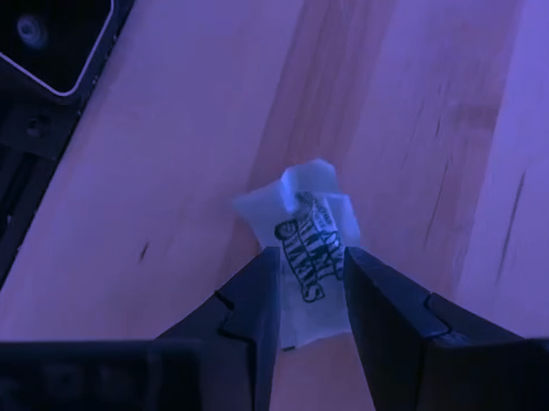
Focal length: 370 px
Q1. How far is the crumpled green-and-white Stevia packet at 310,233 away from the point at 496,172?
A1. 0.064 meters

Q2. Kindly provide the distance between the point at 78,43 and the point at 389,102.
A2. 0.104 meters

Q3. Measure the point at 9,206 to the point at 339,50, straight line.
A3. 0.128 meters

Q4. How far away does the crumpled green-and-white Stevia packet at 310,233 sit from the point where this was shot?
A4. 0.109 meters

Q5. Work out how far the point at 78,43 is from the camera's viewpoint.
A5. 0.121 meters

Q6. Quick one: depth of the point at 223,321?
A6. 0.065 meters

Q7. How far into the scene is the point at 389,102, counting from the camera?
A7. 0.125 meters

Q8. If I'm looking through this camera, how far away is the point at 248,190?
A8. 0.124 meters

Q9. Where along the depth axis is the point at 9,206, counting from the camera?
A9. 0.132 meters

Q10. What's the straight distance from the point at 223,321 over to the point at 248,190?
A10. 0.064 meters

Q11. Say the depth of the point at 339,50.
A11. 0.131 meters

